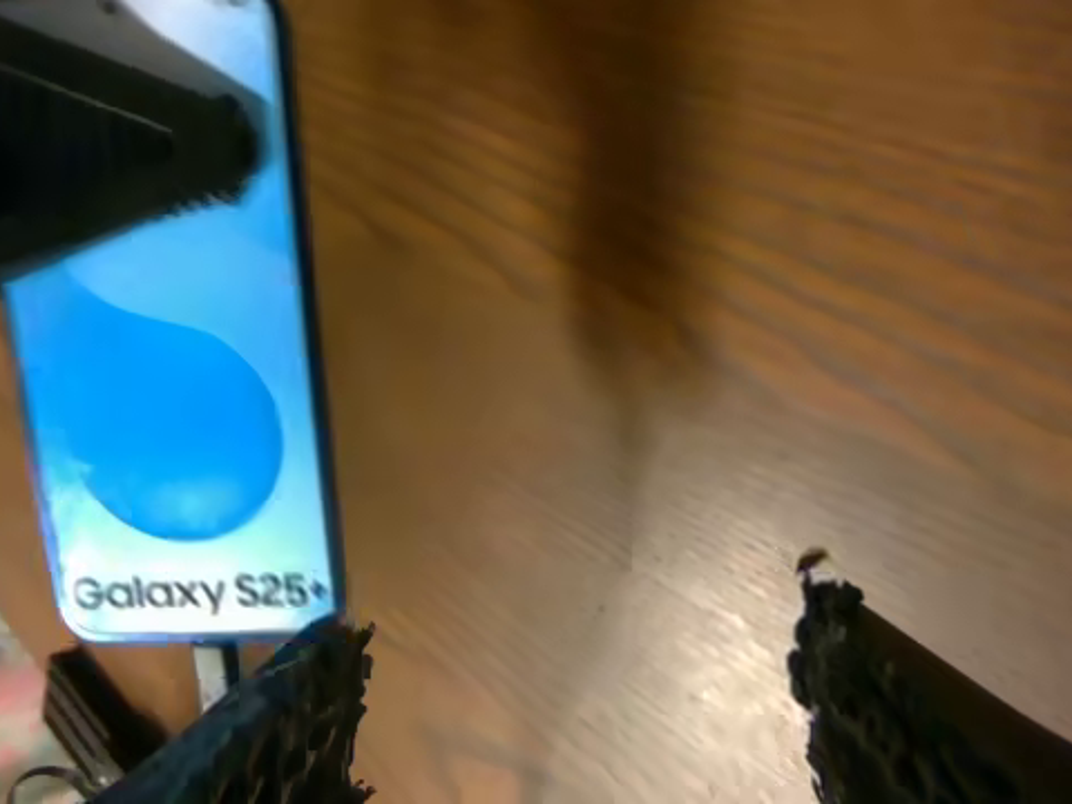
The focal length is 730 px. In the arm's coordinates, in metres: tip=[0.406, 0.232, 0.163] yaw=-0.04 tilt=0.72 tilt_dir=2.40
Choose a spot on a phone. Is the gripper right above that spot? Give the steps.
Phone: pixel (166, 333)
Where the gripper would land: (845, 516)
Gap right in the picture: about -0.116 m
Gap up in the picture: about 0.050 m
Picture right, in the arm's axes = (cos(yaw), sin(yaw)) = (cos(-0.04), sin(-0.04)) = (0.999, -0.040)
Picture up, in the arm's axes = (-sin(yaw), cos(yaw)) = (0.040, 0.999)
Move = gap right * picture right + gap up * picture up = -0.116 * (0.999, -0.040) + 0.050 * (0.040, 0.999) = (-0.114, 0.055) m
New position = tip + move = (0.406, 0.232) + (-0.114, 0.055) = (0.292, 0.287) m
Length of the move = sqrt((-0.114)^2 + 0.055^2) = 0.127 m
Lined up (within 0.02 m)? 0.127 >= 0.02, so no
